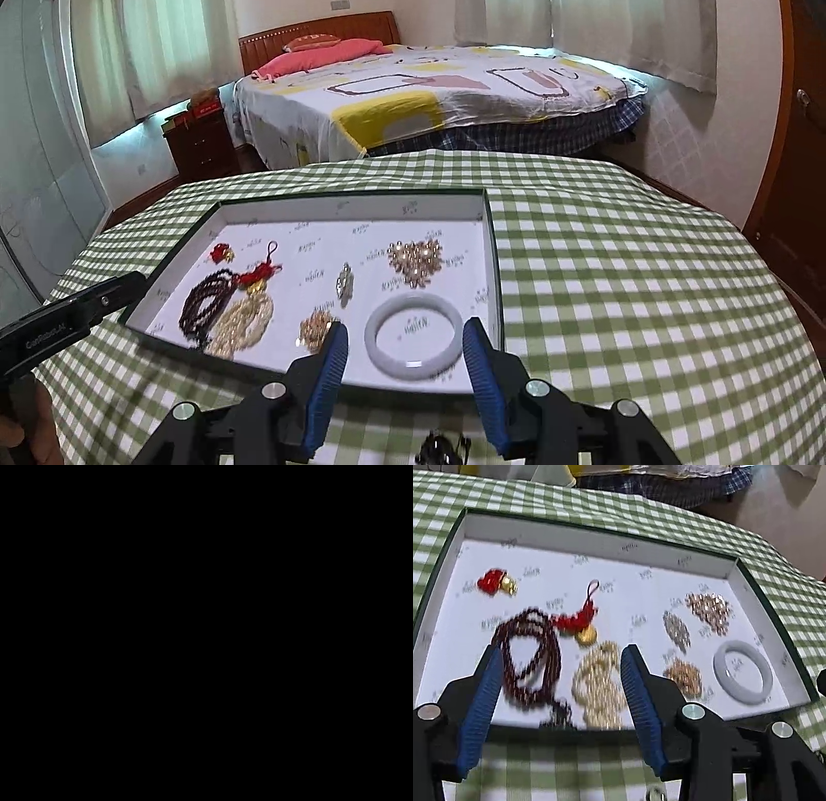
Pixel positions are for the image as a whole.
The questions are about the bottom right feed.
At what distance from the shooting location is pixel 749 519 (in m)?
1.61

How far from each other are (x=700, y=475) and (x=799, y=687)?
2.951 ft

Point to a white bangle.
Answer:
(743, 677)

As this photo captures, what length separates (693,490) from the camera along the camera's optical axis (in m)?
1.00

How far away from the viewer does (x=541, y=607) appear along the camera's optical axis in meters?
0.25

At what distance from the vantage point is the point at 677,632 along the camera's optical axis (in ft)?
0.94

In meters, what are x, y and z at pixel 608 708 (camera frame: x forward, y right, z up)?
(0.211, -0.006, -0.052)

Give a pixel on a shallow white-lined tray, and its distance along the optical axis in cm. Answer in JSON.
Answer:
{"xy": [713, 557], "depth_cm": 36.3}

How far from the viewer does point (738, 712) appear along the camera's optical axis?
25.3 cm

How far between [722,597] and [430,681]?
0.32 m

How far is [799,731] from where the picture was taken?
0.861ft

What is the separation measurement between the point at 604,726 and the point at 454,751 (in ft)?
0.47

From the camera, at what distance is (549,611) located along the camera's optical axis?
0.25 meters

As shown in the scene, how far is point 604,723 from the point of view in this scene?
0.666 feet

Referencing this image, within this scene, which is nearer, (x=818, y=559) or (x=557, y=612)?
(x=557, y=612)

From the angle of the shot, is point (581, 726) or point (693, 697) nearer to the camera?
point (581, 726)

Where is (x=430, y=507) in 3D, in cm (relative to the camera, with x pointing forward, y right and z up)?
(28.8, -21.8, 14.1)

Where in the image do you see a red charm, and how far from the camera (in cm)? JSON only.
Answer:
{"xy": [495, 582], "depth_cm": 24.2}

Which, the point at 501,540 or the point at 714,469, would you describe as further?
the point at 714,469

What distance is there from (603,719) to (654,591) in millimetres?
162
